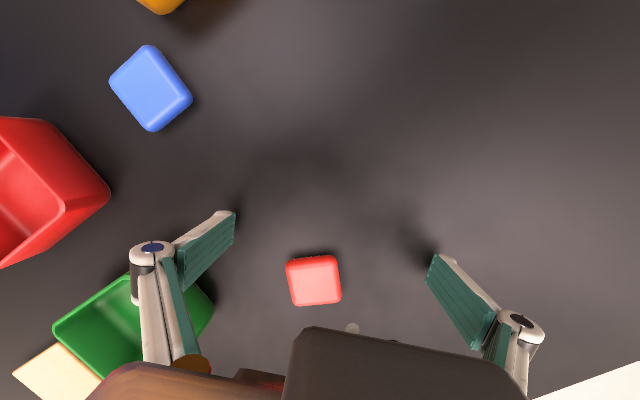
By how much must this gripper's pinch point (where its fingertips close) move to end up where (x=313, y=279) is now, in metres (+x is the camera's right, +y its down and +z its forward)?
(-0.014, 0.025, 0.003)

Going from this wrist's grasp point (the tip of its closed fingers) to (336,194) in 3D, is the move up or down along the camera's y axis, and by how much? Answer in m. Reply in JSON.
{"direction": "up", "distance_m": 0.038}

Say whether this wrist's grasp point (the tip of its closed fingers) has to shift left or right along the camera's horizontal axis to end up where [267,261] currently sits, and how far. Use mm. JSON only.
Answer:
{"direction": "left", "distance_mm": 50}

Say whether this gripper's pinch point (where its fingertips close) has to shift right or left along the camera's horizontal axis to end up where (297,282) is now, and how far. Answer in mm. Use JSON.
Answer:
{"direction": "left", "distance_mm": 26}

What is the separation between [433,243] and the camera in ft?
0.565

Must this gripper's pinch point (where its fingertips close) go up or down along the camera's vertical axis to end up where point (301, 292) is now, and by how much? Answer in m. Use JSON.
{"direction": "down", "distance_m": 0.036}

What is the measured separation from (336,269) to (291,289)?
0.125 ft

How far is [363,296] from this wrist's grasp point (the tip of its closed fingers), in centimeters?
5.4

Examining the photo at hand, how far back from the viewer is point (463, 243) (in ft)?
0.562

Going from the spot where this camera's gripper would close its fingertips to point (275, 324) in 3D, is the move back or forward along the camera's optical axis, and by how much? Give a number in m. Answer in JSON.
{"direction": "forward", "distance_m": 0.030}

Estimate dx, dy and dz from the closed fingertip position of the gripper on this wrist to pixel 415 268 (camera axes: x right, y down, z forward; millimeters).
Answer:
(65, 18, 9)

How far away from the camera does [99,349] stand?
0.184 metres

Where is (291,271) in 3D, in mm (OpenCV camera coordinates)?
(-21, 53, 171)

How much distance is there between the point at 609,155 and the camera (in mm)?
150

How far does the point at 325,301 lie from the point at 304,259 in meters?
0.037

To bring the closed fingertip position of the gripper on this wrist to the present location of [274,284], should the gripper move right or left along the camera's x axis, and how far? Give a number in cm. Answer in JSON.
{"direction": "left", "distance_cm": 4.6}

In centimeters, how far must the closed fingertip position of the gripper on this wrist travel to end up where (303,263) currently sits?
2.5

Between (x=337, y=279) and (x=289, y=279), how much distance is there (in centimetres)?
3.6

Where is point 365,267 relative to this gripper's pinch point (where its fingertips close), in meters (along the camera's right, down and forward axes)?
(0.027, 0.018, 0.011)

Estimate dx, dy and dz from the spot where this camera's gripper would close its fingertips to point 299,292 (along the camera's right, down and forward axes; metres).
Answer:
(-0.024, 0.036, 0.006)
